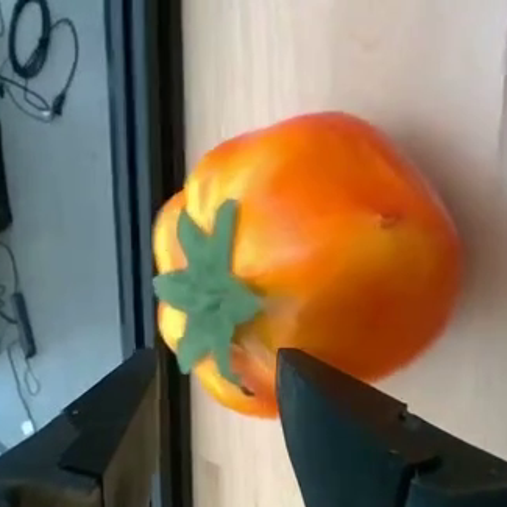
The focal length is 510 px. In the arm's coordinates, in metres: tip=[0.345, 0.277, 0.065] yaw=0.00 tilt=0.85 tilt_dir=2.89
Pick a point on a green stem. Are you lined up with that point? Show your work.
Green stem: pixel (211, 294)
Going straight down, the gripper lands at: (247, 366)
Gap right in the picture: about -0.009 m
Gap up in the picture: about 0.016 m
Picture right, in the arm's axes = (cos(yaw), sin(yaw)) = (cos(0.00), sin(0.00)) = (1.000, 0.000)
Picture up, in the arm's axes = (-sin(yaw), cos(yaw)) = (0.000, 1.000)
Move = gap right * picture right + gap up * picture up = -0.009 * (1.000, 0.000) + 0.016 * (0.000, 1.000) = (-0.009, 0.016) m
Target = tip + move = (0.345, 0.277) + (-0.009, 0.016) = (0.336, 0.293) m
Length of the move = sqrt((-0.009)^2 + 0.016^2) = 0.018 m
Lined up (within 0.02 m)? 0.018 < 0.02, so yes
